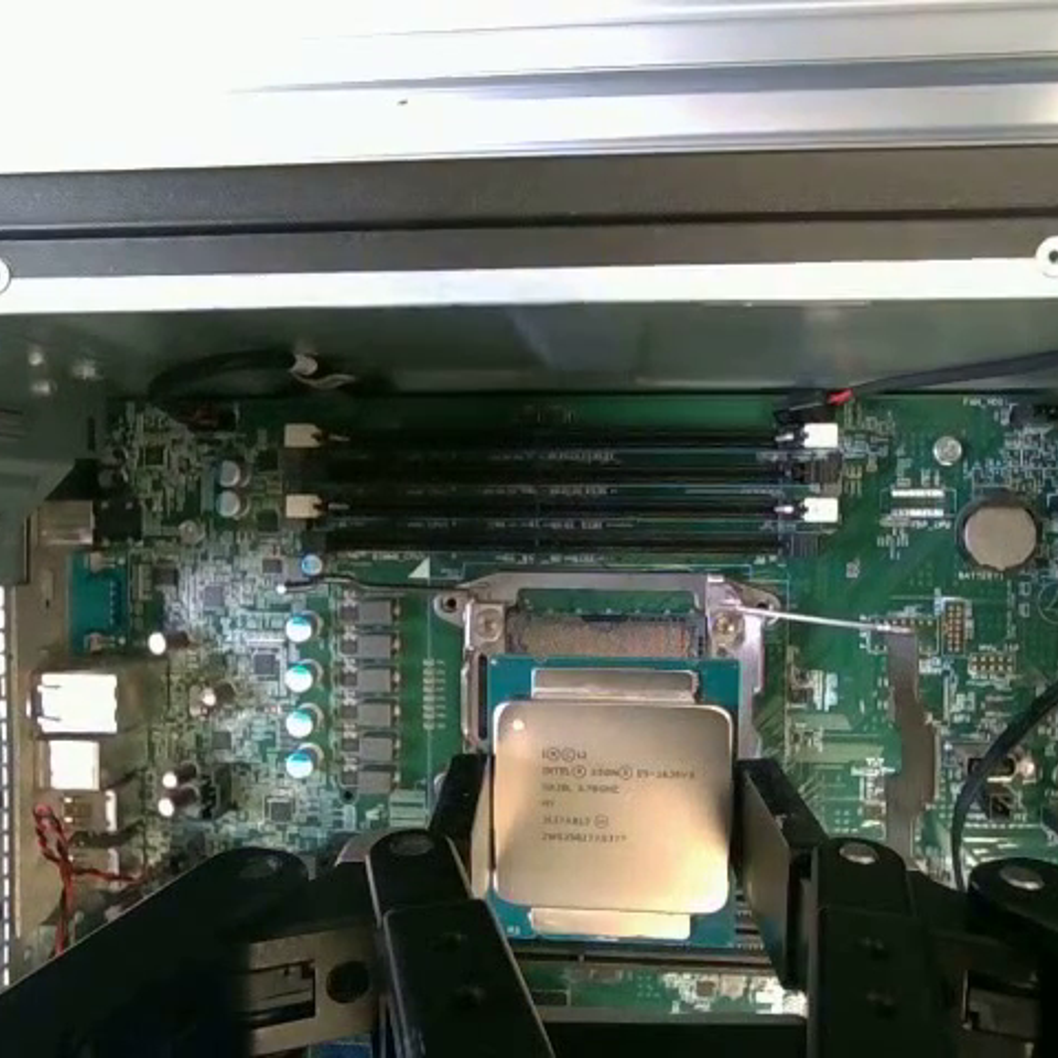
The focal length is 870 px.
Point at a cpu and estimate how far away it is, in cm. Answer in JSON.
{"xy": [613, 810], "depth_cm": 14.2}
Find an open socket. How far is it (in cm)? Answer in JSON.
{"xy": [594, 631], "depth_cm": 25.5}
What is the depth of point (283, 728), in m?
0.270
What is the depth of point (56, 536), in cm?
24.8
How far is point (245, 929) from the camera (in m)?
0.091
